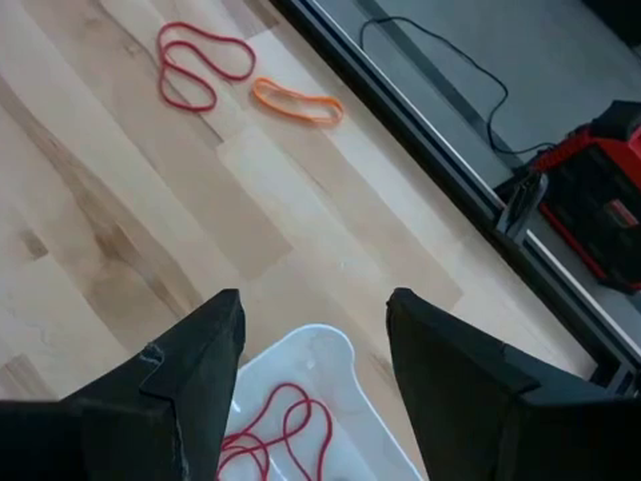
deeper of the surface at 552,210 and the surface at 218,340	the surface at 552,210
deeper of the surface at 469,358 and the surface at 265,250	the surface at 265,250
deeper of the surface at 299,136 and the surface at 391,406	the surface at 299,136
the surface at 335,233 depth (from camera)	33.2 cm
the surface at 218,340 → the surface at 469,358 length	4.3 cm
